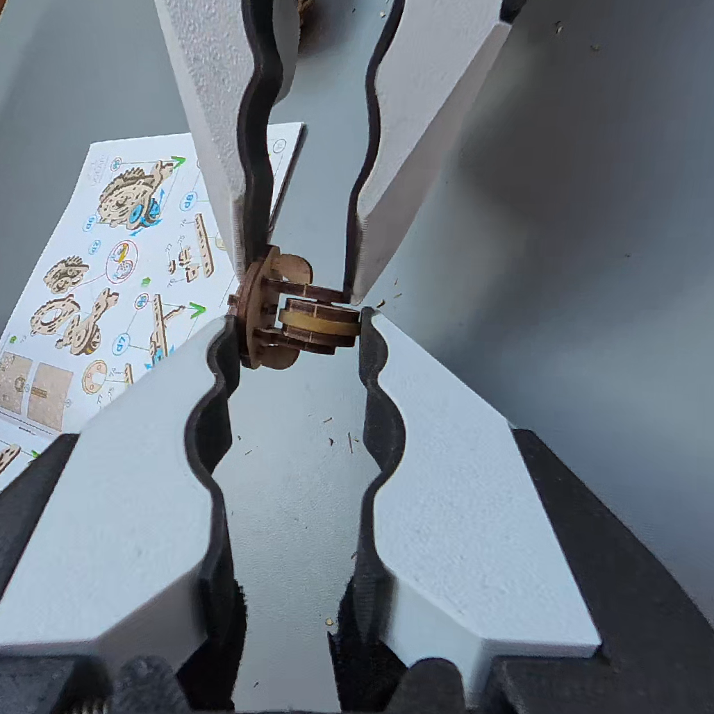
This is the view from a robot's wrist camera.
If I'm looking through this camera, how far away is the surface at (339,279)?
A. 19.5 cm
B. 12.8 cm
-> A
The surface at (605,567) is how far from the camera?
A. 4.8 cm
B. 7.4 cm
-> B
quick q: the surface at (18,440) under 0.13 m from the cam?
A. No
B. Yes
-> A
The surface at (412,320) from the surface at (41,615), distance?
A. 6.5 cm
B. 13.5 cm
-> B
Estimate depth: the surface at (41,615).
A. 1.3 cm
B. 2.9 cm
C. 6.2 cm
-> C
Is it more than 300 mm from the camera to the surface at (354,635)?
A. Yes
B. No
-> B
